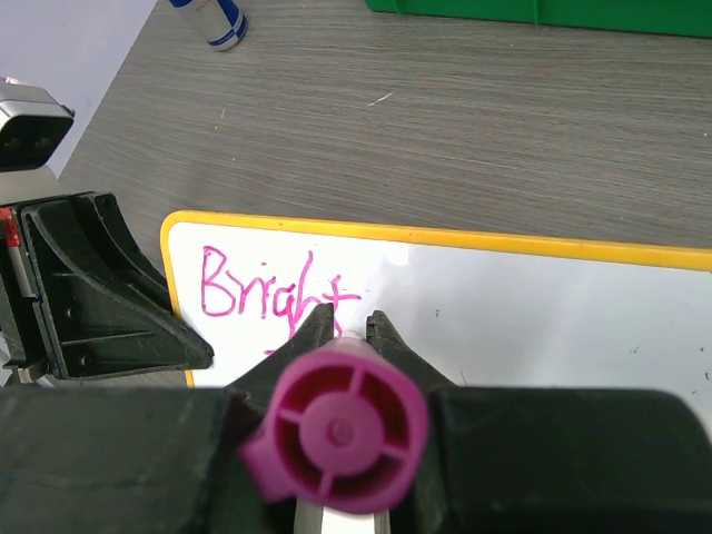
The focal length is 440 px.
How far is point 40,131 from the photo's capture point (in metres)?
0.23

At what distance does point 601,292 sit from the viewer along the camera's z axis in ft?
0.46

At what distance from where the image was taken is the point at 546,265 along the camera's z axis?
147 millimetres

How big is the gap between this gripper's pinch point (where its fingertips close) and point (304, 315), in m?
0.06

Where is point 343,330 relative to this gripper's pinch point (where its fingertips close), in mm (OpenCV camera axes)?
(-4, 11, 45)

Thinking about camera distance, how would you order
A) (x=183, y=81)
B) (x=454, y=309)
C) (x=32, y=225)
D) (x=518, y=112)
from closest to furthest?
1. (x=454, y=309)
2. (x=32, y=225)
3. (x=518, y=112)
4. (x=183, y=81)

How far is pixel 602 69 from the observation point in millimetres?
302

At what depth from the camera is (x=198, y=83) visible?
0.50 meters

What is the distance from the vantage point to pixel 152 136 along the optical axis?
502mm

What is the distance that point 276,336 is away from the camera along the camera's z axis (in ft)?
0.71

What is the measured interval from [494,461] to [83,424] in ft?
0.10

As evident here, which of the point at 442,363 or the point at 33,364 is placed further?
the point at 33,364

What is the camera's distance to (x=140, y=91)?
1.777 ft

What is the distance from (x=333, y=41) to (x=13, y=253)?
1.086ft

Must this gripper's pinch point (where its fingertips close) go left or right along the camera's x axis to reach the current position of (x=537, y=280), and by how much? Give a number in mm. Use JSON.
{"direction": "right", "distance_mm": 65}

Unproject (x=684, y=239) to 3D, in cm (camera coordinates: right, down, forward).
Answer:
(19.0, -1.6, 25.1)

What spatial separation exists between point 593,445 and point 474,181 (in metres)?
0.30

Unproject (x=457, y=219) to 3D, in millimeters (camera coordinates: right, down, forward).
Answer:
(72, -34, 314)

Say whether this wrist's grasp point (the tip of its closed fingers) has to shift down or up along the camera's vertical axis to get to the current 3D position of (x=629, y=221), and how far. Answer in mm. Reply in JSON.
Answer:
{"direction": "up", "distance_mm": 45}

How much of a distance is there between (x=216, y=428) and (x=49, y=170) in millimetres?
288

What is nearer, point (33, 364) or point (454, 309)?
point (454, 309)

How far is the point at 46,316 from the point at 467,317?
0.22m

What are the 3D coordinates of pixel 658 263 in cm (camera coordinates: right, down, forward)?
(9.1, -0.1, 13.1)

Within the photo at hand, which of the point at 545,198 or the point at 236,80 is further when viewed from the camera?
the point at 236,80

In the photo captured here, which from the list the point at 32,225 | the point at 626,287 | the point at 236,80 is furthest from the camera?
the point at 236,80

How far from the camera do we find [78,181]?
21.23 inches

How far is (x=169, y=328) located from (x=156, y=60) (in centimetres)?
45.4
